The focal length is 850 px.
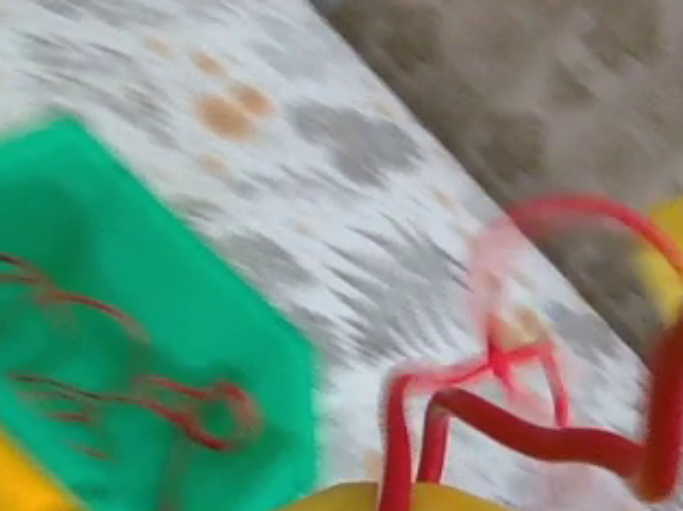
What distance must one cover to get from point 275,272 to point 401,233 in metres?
0.132

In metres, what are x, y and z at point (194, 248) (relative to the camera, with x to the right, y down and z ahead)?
(-0.058, -0.003, 0.337)

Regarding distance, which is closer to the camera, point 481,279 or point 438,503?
point 438,503

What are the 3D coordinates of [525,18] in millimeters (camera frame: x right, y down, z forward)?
(156, -202, 706)

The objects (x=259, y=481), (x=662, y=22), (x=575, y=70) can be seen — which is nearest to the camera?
(x=259, y=481)

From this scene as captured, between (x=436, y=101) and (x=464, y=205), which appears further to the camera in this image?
(x=436, y=101)

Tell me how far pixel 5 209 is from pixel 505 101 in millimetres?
503

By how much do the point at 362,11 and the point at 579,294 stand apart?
332 mm

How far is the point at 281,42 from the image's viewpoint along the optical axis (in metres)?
0.664

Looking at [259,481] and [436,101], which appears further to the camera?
[436,101]

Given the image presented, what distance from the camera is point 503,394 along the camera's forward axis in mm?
524

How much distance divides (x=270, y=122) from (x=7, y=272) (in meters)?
0.262

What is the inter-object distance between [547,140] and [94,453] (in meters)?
0.502

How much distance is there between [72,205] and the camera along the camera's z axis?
0.351 metres

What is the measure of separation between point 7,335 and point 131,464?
73 millimetres

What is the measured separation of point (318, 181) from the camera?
0.565 m

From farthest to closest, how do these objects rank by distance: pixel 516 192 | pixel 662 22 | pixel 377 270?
pixel 516 192 > pixel 662 22 > pixel 377 270

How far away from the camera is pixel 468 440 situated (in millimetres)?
478

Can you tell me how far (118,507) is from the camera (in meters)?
0.245

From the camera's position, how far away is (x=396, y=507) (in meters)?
0.084

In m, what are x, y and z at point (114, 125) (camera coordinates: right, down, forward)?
(-0.129, -0.075, 0.484)

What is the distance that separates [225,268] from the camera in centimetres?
33.8

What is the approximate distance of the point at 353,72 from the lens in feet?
2.307
